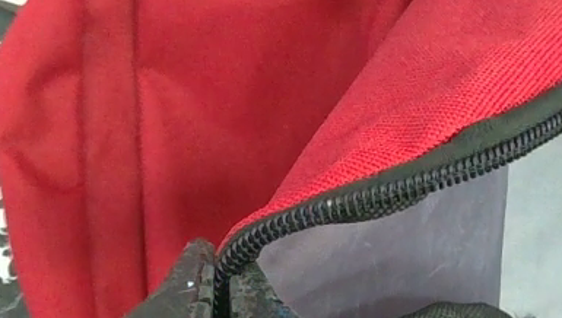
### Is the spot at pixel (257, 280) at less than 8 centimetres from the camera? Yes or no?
No.

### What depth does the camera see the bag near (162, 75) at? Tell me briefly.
It's roughly 30.8 centimetres from the lens.

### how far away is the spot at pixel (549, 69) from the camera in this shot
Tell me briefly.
Approximately 15.0 centimetres.

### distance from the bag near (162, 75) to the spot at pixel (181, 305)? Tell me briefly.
Best guess: 22.1 centimetres.

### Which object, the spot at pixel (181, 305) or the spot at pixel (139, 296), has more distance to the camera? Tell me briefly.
the spot at pixel (139, 296)

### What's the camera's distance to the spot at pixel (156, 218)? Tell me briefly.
30.8 centimetres or so.

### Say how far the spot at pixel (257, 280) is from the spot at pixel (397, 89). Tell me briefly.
About 7.2 centimetres apart.

